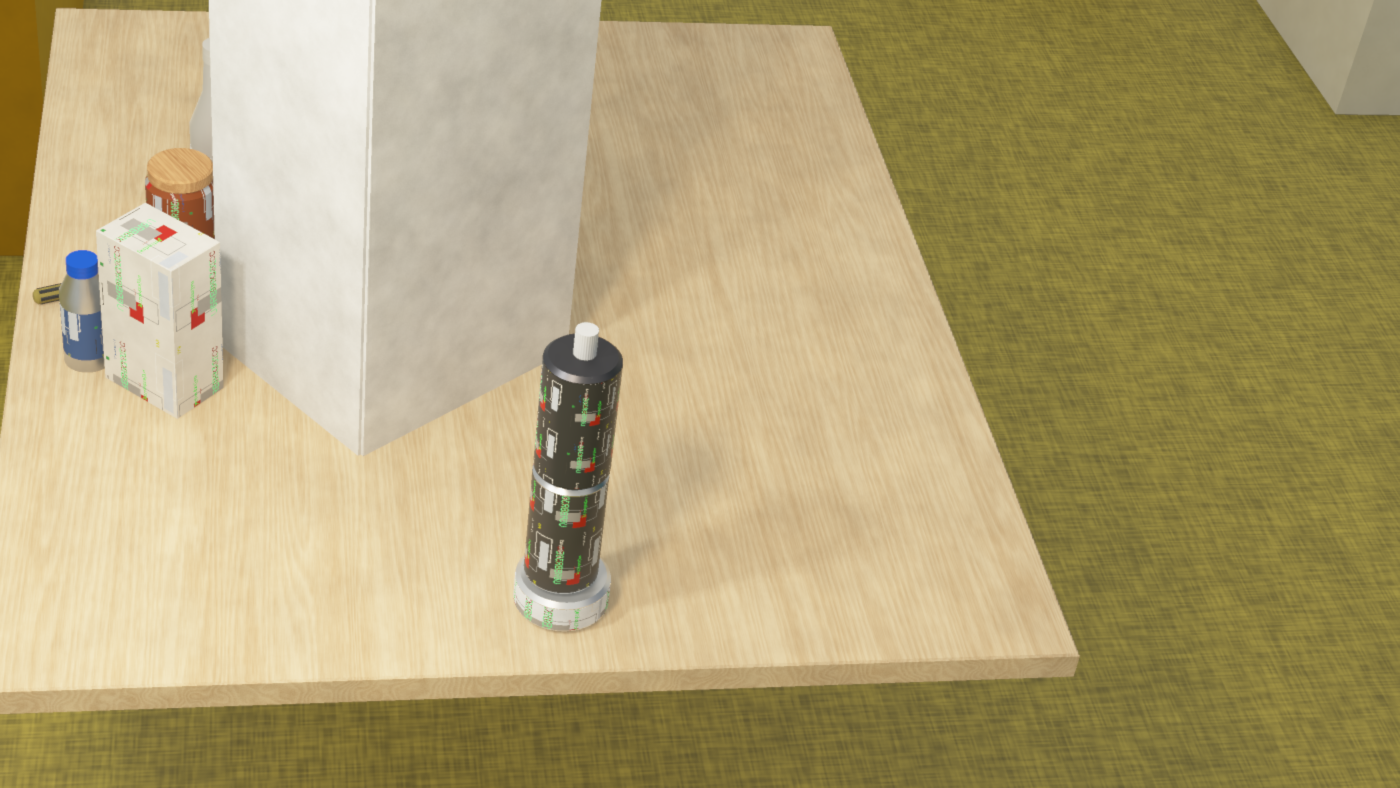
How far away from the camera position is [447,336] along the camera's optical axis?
2122mm

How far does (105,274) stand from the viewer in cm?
208.4

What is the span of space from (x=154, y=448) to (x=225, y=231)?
0.712 feet

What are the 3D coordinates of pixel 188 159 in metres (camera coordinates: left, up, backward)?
(0.511, 0.234, -2.232)

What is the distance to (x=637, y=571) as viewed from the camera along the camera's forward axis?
2040mm

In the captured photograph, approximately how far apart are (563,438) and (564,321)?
1.400 ft

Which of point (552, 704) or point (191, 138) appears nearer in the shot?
point (191, 138)

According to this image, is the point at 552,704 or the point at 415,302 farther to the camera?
the point at 552,704

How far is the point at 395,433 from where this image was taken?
214.0 cm

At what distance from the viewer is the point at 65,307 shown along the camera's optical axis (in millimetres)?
2127

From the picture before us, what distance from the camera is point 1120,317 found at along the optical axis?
359.9 cm

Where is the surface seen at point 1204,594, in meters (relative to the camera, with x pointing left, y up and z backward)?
(-0.699, -0.278, -3.100)

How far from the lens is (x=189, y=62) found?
8.639 ft

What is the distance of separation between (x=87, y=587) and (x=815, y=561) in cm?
65.4

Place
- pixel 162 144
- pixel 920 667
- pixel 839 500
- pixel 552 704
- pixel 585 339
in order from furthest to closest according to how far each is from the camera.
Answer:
pixel 552 704 > pixel 162 144 > pixel 839 500 > pixel 920 667 > pixel 585 339

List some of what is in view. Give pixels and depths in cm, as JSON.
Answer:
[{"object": "bottle", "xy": [82, 313], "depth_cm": 212.6}, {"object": "box", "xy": [161, 309], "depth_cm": 206.1}]

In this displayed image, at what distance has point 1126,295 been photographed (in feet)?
11.973

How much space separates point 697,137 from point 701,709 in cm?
72.5
